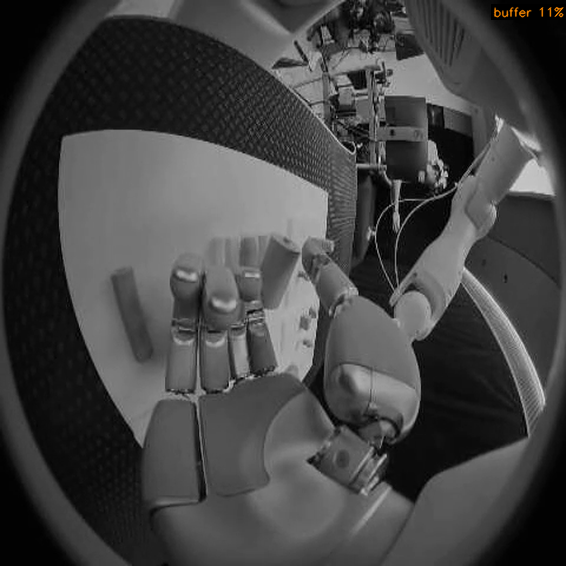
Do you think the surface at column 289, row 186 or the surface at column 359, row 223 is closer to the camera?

Going with the surface at column 289, row 186.

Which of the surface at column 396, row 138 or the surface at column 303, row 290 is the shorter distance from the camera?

The surface at column 303, row 290 is closest.

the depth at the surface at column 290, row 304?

Close to 0.244 meters.

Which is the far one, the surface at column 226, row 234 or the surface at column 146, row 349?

It would be the surface at column 226, row 234.

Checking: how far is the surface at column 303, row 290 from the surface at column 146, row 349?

My estimate is 0.238 meters.

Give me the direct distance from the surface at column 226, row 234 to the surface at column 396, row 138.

Best guess: 1.254 meters.

